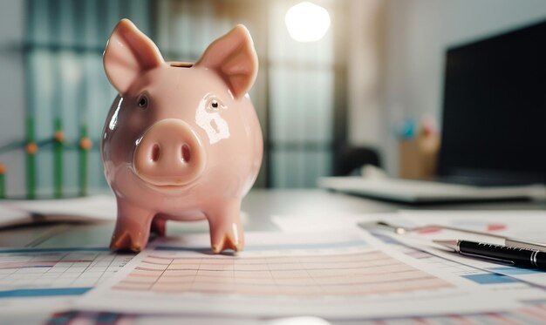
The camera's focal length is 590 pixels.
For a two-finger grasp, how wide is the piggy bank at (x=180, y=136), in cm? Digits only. 9.6
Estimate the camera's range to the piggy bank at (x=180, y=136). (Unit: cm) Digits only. 33.1
